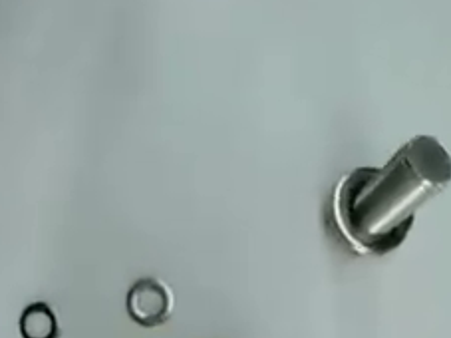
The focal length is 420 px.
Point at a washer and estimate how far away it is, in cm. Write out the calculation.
Position in the image: (150, 301)
Edges: (150, 277), (150, 327)
Apparent size = 327 − 277 = 50 px
Actual size ≈ 2.0 cm
Depth = focal length × actual size / apparent size = 420 × 2.0 / 50 = 16.8 cm
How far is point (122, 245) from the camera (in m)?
0.172
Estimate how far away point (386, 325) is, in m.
0.162
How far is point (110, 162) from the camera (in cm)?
18.5
